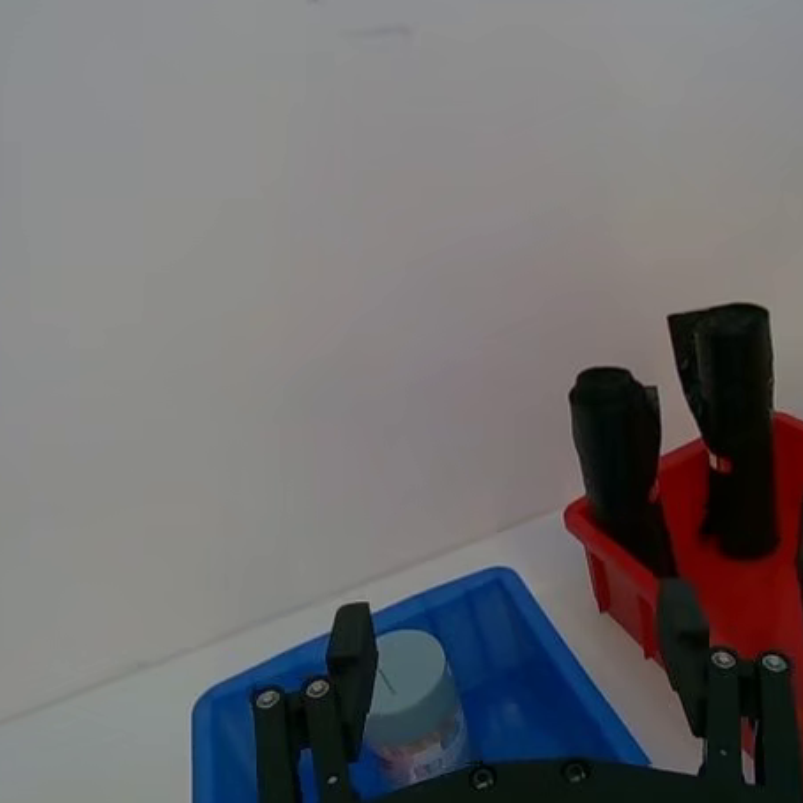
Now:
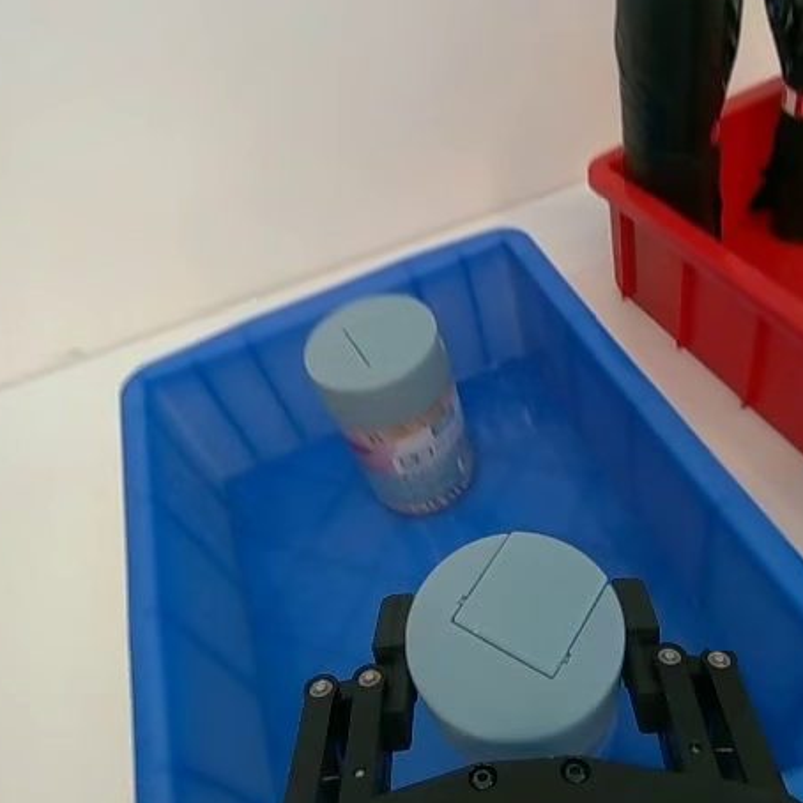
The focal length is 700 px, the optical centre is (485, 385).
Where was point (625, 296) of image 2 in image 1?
[602, 610]
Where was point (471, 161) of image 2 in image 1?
[474, 495]
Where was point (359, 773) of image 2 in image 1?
on the gripper
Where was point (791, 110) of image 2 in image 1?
[714, 466]
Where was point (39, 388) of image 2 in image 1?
[102, 696]
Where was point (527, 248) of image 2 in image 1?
[515, 584]
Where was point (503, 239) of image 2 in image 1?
[497, 576]
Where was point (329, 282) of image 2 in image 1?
[356, 596]
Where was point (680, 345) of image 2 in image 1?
[647, 655]
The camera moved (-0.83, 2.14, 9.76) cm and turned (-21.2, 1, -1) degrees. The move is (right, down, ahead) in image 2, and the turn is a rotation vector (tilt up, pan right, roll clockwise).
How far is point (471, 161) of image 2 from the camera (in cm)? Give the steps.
In image 1: (474, 495)
Lens distortion: small
Without the rotation = (474, 495) rotated by (21.2, -1, 1) degrees = (462, 232)
Disparity in y = 232 - 161 = 71 px
Pixels from centre = 232 - 385 = -153 px
Depth = (focal length × move down - pixels from centre × move ahead) / disparity = (700 × 2.14 - (-153) × 9.76) / 71 = (1498 - (-1493.28)) / 71 = 2991.28 / 71 = 42.1 cm
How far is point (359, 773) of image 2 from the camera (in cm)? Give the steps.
In image 1: it moves with the camera, so can't triangulate
Depth ≈ 14.2 cm
